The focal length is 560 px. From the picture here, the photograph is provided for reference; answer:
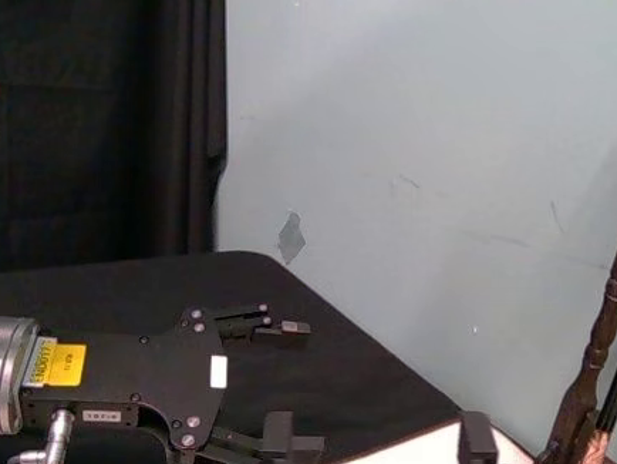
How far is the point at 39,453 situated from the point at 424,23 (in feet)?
1.448

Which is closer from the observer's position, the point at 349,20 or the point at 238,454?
the point at 238,454

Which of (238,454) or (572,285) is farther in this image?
(572,285)

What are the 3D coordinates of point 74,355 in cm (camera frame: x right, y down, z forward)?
(-11.4, 6.1, 28.0)

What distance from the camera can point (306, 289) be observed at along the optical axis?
0.695m

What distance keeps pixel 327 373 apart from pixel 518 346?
0.583 ft

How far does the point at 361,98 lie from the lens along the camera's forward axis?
23.22 inches

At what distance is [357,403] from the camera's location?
48.3 cm

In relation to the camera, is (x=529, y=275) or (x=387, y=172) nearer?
(x=529, y=275)

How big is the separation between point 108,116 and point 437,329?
0.585 m

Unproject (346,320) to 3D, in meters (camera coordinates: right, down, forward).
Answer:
(0.043, 0.100, 0.626)

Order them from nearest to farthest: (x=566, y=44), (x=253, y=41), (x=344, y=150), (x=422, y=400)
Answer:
(x=566, y=44) → (x=422, y=400) → (x=344, y=150) → (x=253, y=41)

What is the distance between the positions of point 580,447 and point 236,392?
29.3 cm

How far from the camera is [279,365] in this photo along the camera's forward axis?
1.750 ft

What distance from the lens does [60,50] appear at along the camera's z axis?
0.787 meters

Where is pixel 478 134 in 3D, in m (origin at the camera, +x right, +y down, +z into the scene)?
(0.142, -0.081, 0.462)

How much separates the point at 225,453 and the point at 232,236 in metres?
0.640

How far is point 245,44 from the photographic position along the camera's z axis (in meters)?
0.799

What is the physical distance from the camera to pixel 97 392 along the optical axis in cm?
26.8

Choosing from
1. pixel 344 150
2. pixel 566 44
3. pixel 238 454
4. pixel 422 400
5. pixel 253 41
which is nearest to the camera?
pixel 238 454

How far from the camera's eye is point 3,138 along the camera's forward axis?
0.779 m

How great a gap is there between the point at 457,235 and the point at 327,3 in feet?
1.010

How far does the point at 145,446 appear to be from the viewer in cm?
41.3
